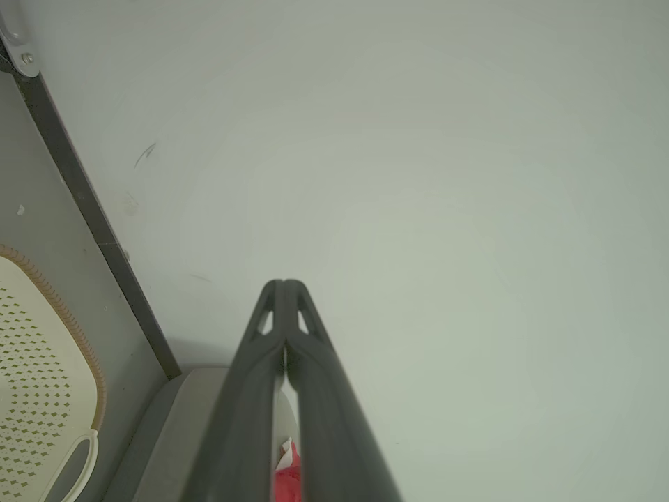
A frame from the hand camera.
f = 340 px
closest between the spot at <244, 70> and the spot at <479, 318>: The spot at <244, 70>.
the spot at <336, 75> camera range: 48 cm.
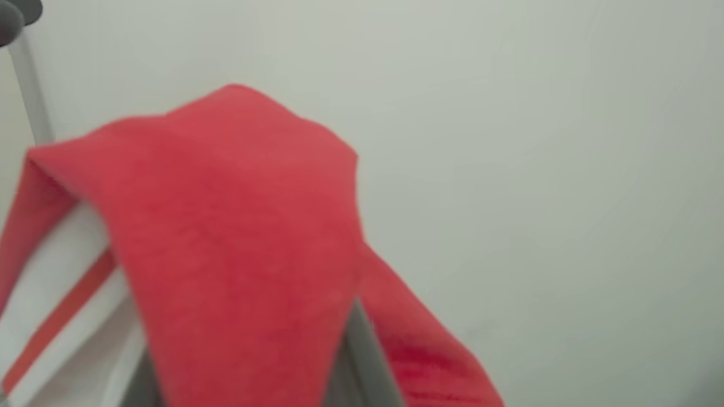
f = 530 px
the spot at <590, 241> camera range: 55 cm.
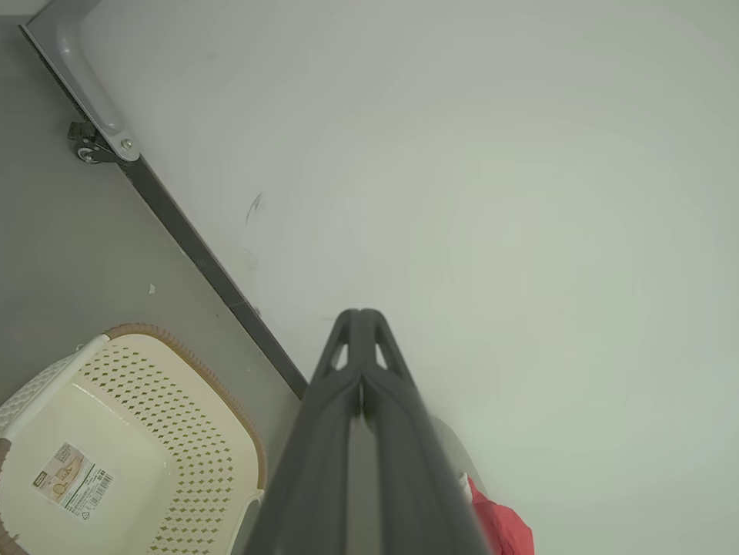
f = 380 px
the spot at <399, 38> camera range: 46 cm.
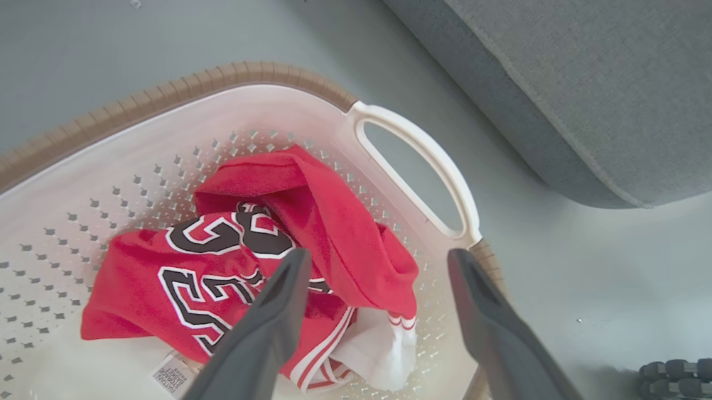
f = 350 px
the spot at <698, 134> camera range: 26 cm.
